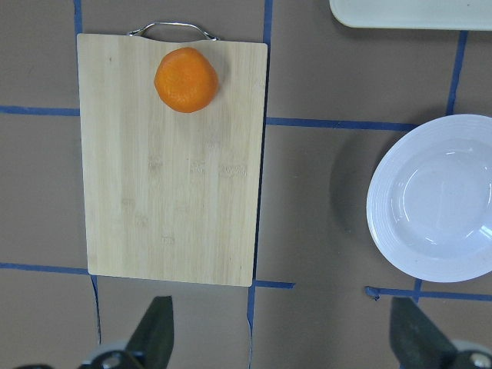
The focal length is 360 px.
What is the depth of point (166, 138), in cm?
47.2
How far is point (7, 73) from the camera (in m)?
0.477
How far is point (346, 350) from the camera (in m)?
0.549
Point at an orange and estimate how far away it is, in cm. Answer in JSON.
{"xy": [186, 79], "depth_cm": 39.0}
